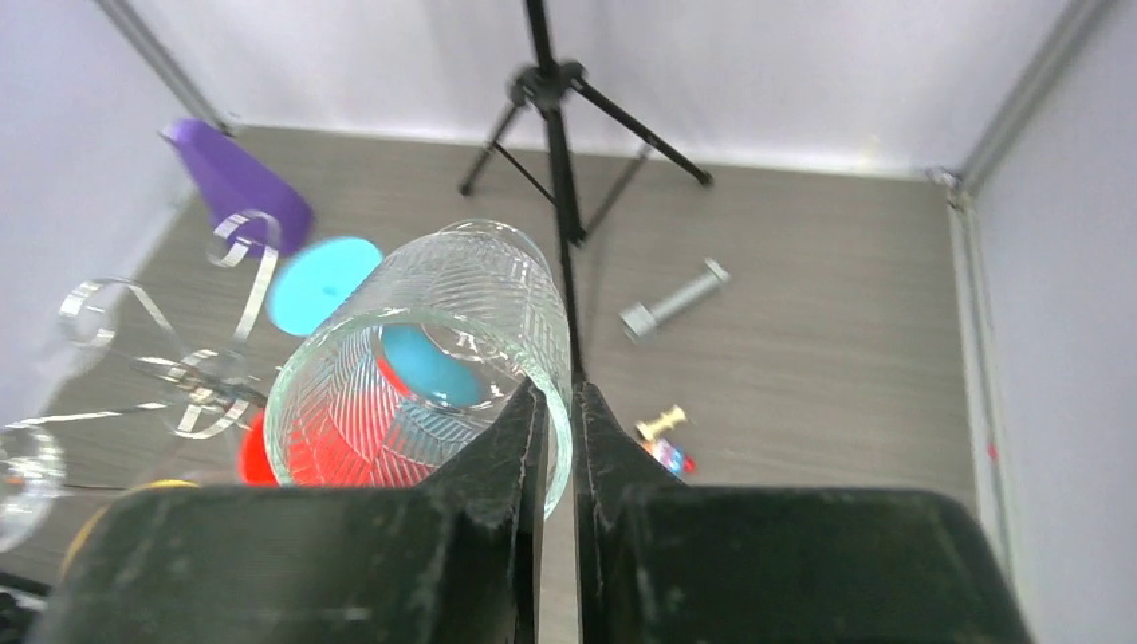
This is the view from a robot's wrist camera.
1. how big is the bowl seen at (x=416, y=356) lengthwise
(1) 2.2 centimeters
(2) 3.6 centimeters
(2)
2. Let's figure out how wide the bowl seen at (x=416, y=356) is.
1.5 centimeters
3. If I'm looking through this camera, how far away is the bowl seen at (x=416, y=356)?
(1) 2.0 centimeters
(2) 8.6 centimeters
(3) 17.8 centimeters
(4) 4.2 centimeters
(3)
